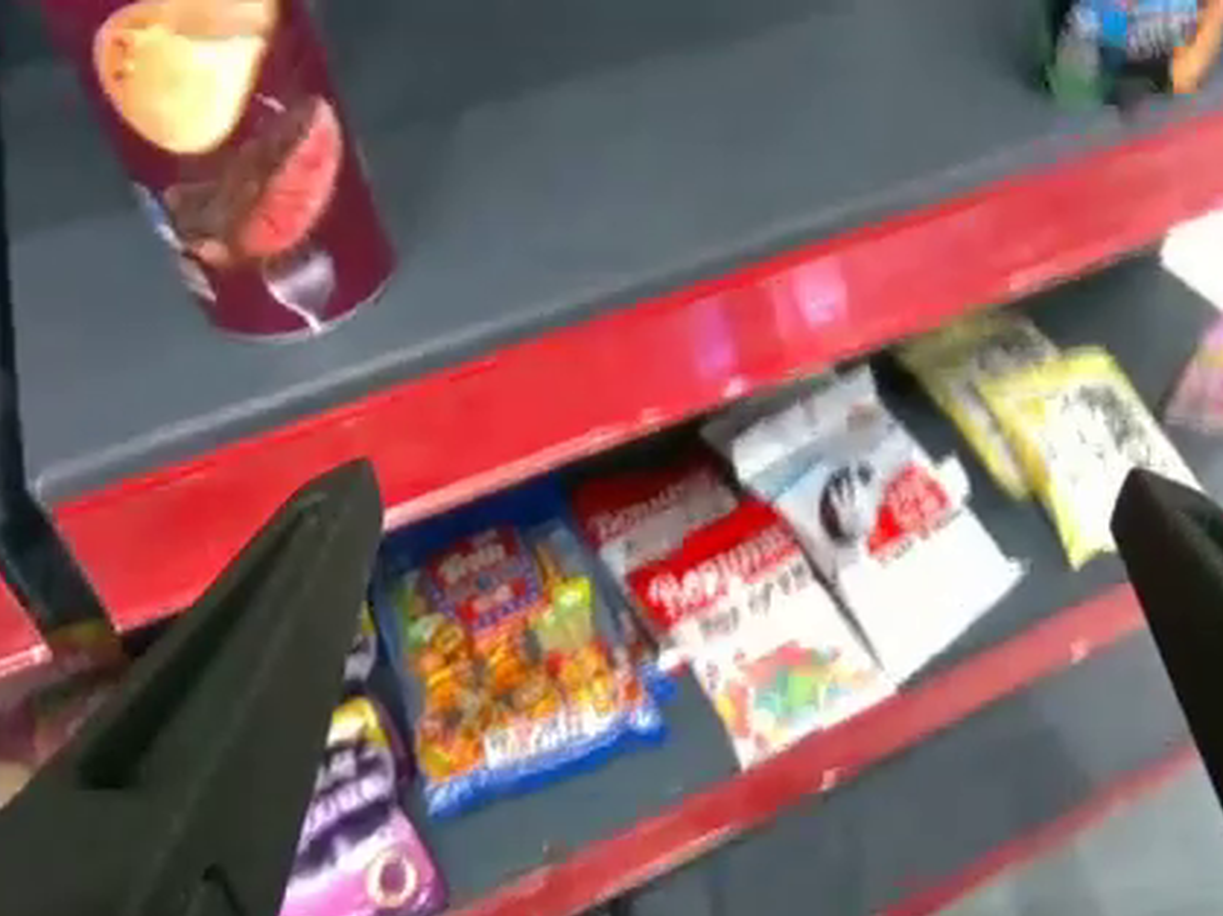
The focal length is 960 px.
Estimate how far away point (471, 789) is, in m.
0.612
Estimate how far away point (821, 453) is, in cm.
74.0
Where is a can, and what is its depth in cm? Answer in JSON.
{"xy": [205, 77], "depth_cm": 23.2}
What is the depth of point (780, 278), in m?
0.311
